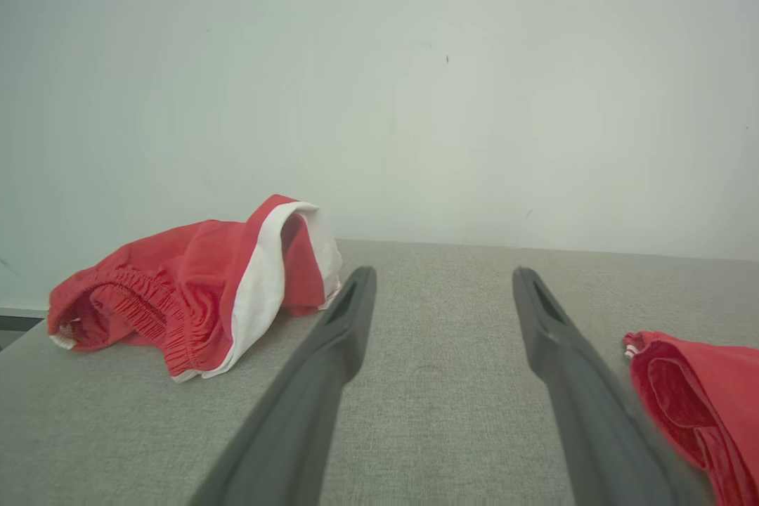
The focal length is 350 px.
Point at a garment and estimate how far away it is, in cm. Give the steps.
Pixel: (186, 294)
Opposite edges: (60, 346), (338, 254)
Size in the image = sqrt((338 - 60)^2 + (346 - 254)^2) = 293 px
Physical size: about 22.4 cm
Distance = focal length * physical size / size in the image = 350 * 22.4 / 293 = 26.8 cm
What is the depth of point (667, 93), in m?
0.581
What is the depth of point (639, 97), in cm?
58.1
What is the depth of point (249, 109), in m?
0.562
